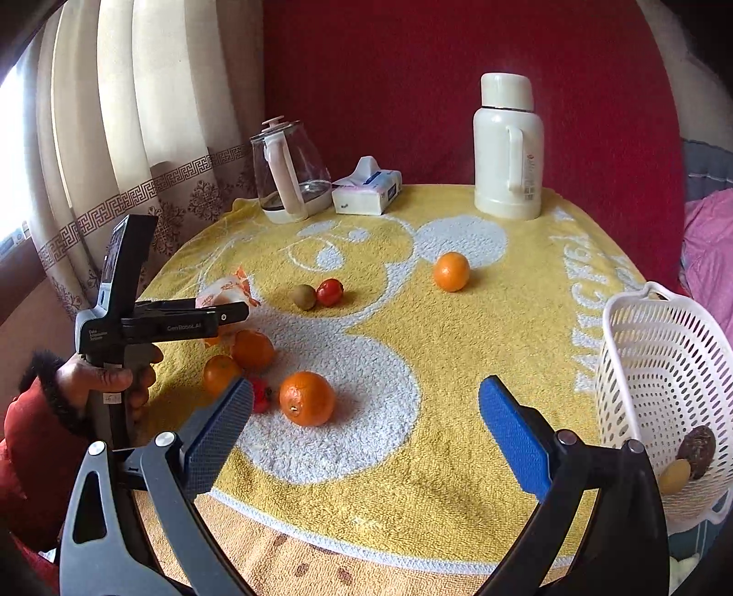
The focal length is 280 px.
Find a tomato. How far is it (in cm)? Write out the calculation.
Position in the image: (329, 292)
Edges: (319, 302), (340, 282)
Size in pixels = sqrt((340 - 319)^2 + (302 - 282)^2) = 29 px
True size: about 3.0 cm
Depth = focal length * true size / size in pixels = 280 * 3.0 / 29 = 29.0 cm
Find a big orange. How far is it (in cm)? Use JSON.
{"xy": [306, 394], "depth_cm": 17.8}
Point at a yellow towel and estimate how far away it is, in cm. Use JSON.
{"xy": [406, 481], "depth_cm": 14.9}
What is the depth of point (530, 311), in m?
0.245
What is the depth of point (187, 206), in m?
0.736
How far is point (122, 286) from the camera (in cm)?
16.0
